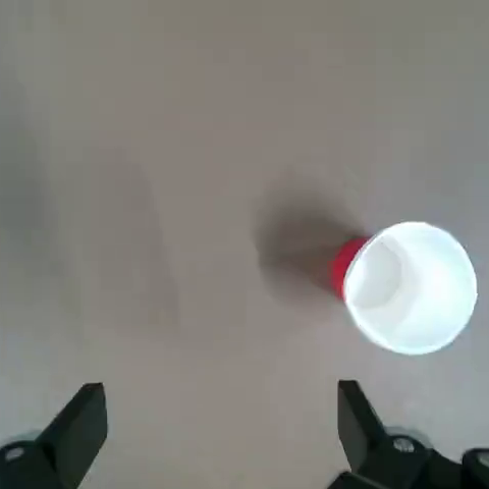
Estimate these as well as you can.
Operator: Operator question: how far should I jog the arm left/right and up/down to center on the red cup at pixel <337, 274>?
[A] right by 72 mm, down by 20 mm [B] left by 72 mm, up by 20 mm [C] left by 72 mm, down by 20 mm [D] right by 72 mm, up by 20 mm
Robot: [D] right by 72 mm, up by 20 mm
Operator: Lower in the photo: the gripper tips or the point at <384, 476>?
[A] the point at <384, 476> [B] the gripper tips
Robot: [A] the point at <384, 476>
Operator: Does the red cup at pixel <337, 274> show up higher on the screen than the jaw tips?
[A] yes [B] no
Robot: [A] yes
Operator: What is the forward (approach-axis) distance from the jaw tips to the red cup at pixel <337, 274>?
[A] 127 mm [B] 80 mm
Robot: [A] 127 mm
